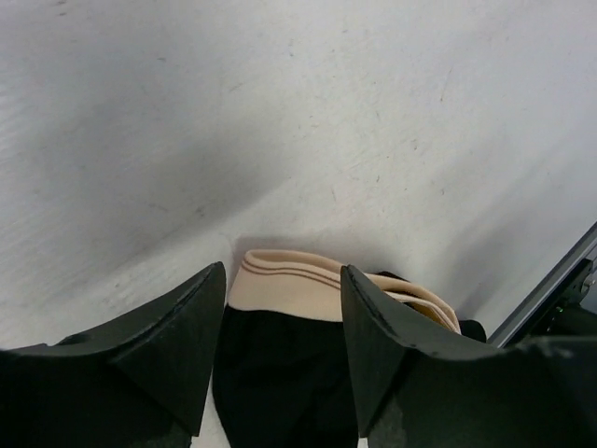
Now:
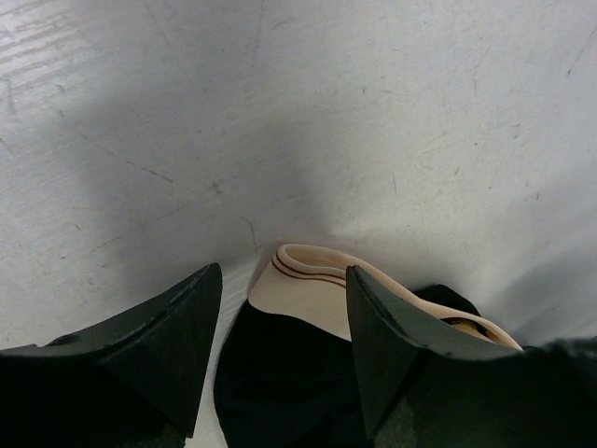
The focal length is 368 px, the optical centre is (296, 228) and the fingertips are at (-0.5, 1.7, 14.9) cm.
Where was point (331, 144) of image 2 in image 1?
[281, 169]
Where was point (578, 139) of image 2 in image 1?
[461, 146]
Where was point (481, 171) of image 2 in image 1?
[396, 177]
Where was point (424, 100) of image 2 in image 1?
[343, 129]
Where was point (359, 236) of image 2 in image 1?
[314, 238]
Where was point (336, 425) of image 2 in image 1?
[320, 409]
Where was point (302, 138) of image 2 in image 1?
[259, 167]
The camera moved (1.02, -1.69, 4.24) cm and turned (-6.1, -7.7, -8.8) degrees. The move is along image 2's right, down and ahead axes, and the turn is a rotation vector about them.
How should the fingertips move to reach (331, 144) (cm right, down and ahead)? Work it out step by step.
Match in image 1: (281, 169)
Lens distortion: small
With the camera's turn undone = (281, 169) rotated by (6.1, 7.7, 8.8) degrees = (343, 130)
Shift in y = 130 - 144 = -14 px
Pixels from centre = 130 - 228 = -98 px
Depth = (focal length · move down - pixels from centre · move ahead) / shift = (368 · (-1.69) - (-98) · 4.24) / (-14) = (-621.92 - (-415.52)) / (-14) = -206.4 / (-14) = 14.7 cm
Right of the camera = (x - centre x) · depth / focal length = (331 - 296) · 14.7 / 368 = 1.4 cm
Down from the camera = (y - centre y) · depth / focal length = (144 - 228) · 14.7 / 368 = -3.4 cm
Offset = (right, down, depth) - fingertips = (1.4, -3.4, 14.7) - (-0.5, 1.7, 14.9) = (1.9, -5.1, -0.2) cm
Between the fingers? no
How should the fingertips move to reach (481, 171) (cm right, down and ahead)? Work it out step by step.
Match in image 1: (396, 177)
Lens distortion: small, but the point shifts too little to triangulate reliably
Depth by eye ≈ 18.3 cm
Right of the camera = (x - centre x) · depth / focal length = (481 - 296) · 18.3 / 368 = 9.2 cm
Down from the camera = (y - centre y) · depth / focal length = (171 - 228) · 18.3 / 368 = -2.8 cm
Offset = (right, down, depth) - fingertips = (9.2, -2.8, 18.3) - (-0.5, 1.7, 14.9) = (9.7, -4.5, 3.4) cm
Between the fingers? no
